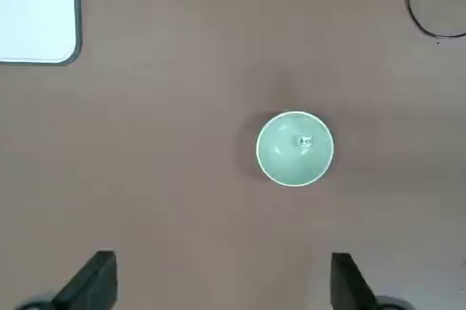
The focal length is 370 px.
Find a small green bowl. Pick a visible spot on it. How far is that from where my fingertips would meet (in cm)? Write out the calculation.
Where the fingertips would meet: pixel (226, 258), depth ≈ 15.6 cm
Small green bowl: pixel (296, 148), depth ≈ 61.4 cm
Ahead = object depth - fingertip depth = 61.4 - 15.6 = 45.8 cm
Right of the fingertips ≈ 9.3 cm
Down from the fingertips ≈ -3.6 cm
Straight-line distance = √(ahead² + right² + down²) = √(45.8² + 9.3² + (-3.6)²) = 46.9 cm
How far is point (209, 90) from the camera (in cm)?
61.3
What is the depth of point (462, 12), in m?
0.584
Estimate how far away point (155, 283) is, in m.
0.672
